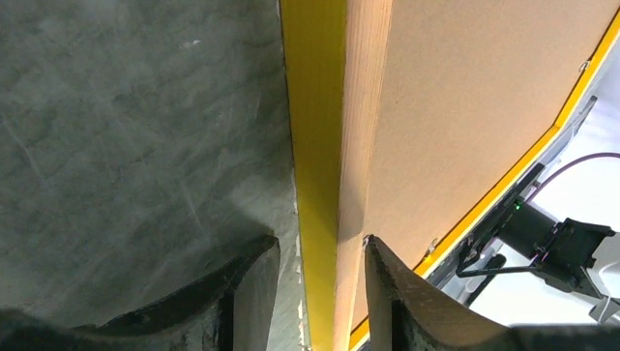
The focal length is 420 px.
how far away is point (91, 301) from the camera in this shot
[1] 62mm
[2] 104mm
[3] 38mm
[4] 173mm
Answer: 2
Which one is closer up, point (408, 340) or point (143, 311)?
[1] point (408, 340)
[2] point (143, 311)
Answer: 1
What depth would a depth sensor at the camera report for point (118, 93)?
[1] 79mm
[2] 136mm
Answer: 1
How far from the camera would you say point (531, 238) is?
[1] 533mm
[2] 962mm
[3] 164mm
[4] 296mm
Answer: 1
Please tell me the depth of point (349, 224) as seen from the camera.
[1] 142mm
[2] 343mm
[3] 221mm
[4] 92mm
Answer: 1
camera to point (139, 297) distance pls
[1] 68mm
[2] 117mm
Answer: 2
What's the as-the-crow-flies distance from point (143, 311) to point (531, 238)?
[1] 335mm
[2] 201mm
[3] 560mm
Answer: 3
